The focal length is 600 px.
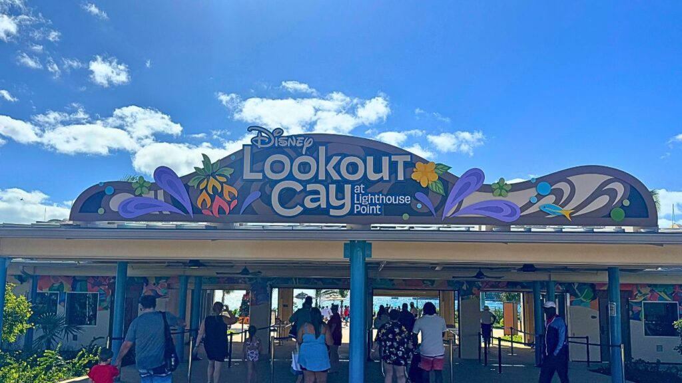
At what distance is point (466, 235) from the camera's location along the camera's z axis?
9055 millimetres

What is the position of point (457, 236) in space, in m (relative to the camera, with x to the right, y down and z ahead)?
(1.75, 0.68, 9.05)

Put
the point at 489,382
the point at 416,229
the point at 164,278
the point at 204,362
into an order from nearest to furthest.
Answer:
1. the point at 416,229
2. the point at 489,382
3. the point at 204,362
4. the point at 164,278

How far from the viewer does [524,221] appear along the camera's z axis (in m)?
9.84

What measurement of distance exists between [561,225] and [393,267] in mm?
5752

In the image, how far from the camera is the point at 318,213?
391 inches

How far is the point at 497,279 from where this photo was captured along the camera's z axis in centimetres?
1695

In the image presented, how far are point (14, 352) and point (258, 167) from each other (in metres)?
9.24

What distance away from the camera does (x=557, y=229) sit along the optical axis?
10195mm

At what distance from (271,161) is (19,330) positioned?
20.9ft

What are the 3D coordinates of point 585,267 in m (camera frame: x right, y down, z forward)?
(5.60, 1.75, 13.78)

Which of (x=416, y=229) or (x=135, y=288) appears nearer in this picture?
(x=416, y=229)

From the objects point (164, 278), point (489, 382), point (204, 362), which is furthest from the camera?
point (164, 278)

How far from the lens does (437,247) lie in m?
10.0

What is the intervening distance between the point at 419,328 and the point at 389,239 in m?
1.50

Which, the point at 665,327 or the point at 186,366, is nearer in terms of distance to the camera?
the point at 186,366

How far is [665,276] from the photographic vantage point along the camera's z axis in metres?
17.0

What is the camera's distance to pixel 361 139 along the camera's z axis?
400 inches

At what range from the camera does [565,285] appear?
17.9 metres

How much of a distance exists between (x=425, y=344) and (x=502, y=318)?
93.5ft

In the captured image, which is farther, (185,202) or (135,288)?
(135,288)

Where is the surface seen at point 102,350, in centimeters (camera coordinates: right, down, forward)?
(-267, 179, 675)

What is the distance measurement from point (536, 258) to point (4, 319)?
9.96m
